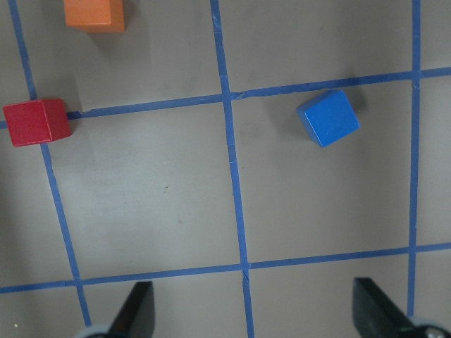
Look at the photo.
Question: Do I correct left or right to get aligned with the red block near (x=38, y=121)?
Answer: The answer is left.

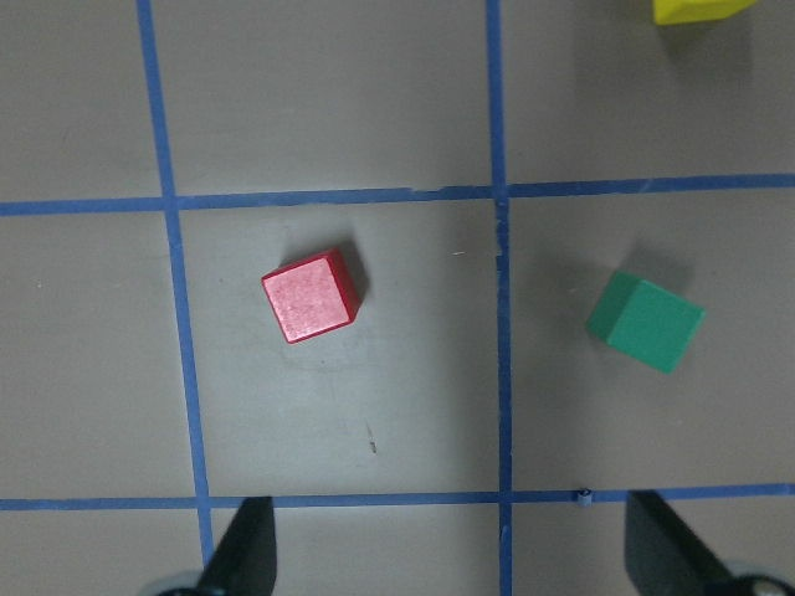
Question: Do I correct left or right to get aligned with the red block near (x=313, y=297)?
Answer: The answer is left.

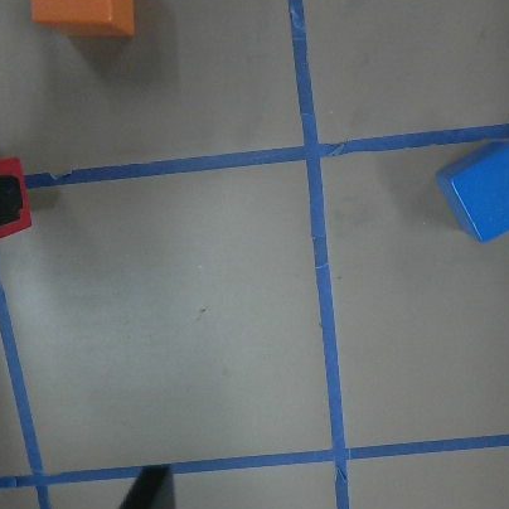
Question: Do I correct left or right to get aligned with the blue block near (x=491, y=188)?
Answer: The answer is right.

